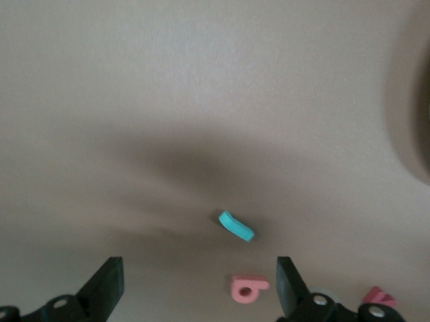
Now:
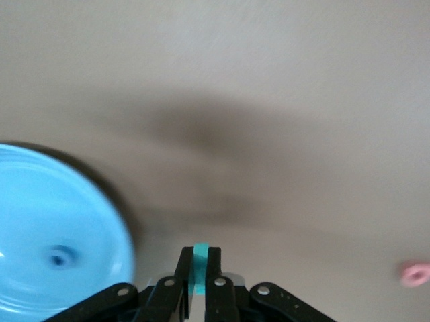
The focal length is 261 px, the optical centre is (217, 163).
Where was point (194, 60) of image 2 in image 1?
out of view
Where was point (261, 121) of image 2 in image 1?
[53, 98]
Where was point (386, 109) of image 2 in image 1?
[193, 95]
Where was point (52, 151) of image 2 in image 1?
out of view
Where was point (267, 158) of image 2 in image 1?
[65, 141]
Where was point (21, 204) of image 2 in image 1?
out of view
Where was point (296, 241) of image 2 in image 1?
[111, 242]
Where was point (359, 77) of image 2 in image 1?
[158, 57]
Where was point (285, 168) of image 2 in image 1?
[87, 154]
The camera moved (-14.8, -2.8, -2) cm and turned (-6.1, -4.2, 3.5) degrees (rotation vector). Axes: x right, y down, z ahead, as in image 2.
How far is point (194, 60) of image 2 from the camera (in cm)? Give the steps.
Match in image 1: out of view, so can't triangulate
Estimated depth ≈ 19.8 cm
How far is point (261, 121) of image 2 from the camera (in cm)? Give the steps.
Match in image 1: (53, 98)
Lens distortion: small
With the camera's turn undone = (53, 98) rotated by (6.1, 4.2, -3.5) degrees = (70, 81)
Parallax in x = 70 - 261 = -191 px
Pixels from centre = 70 - 217 = -147 px
Depth = (focal length × move right - pixels from centre × move ahead) / parallax = (261 × (-14.8) - (-147) × (-2)) / (-191) = (-3862.8 - 294) / (-191) = -4156.8 / (-191) = 21.8 cm
